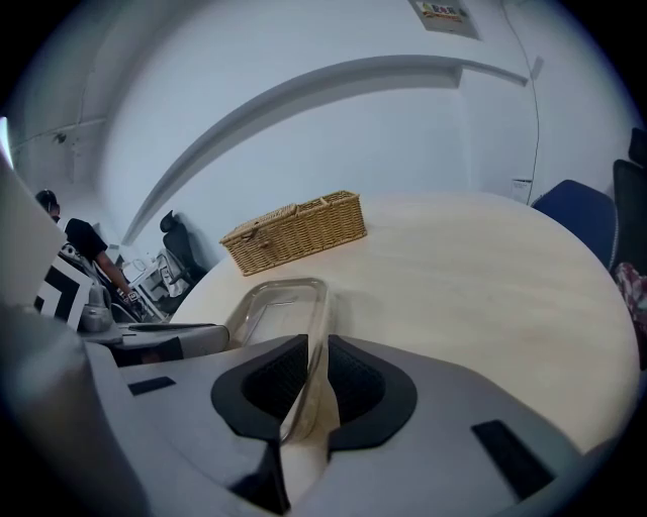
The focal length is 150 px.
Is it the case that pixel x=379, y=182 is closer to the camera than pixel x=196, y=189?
Yes

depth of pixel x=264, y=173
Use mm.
978 mm

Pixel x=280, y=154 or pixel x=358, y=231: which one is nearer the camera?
Pixel x=358, y=231

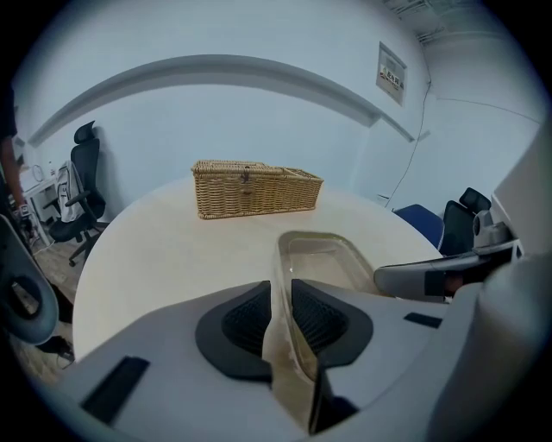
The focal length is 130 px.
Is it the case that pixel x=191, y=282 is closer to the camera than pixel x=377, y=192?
Yes

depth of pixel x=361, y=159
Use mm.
1149 mm

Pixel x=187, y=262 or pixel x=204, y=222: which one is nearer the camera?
Pixel x=187, y=262

